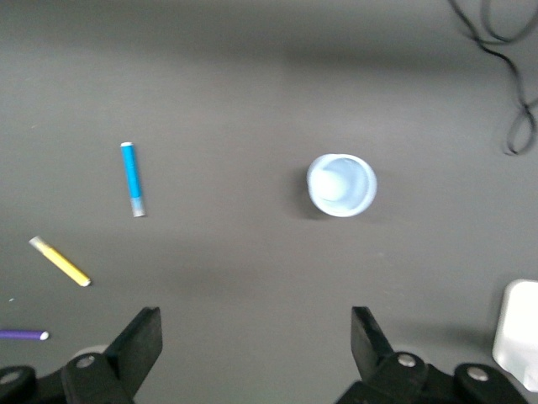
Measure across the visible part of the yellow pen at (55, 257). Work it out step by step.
Actual size ≈ 13.9 cm
Edge pixels: (32, 238), (88, 285)
Size in pixels = √((88 - 32)² + (285 - 238)²) = 73 px
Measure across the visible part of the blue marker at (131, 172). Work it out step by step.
Actual size ≈ 13.3 cm
Edge pixels: (126, 143), (139, 215)
Size in pixels = √((139 - 126)² + (215 - 143)²) = 73 px
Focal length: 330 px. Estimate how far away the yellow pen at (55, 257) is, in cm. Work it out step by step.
Depth = focal length · actual size / size in pixels = 330 · 13.9 / 73 = 62.8 cm
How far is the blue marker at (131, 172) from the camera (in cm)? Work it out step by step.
Depth = focal length · actual size / size in pixels = 330 · 13.3 / 73 = 60.1 cm
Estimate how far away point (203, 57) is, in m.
0.551
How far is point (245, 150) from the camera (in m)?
0.569
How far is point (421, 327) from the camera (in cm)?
59.6
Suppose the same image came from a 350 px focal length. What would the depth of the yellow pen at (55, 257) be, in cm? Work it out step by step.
Depth = focal length · actual size / size in pixels = 350 · 13.9 / 73 = 66.6 cm
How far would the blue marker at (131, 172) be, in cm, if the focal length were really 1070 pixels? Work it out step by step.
Depth = focal length · actual size / size in pixels = 1070 · 13.3 / 73 = 194.9 cm
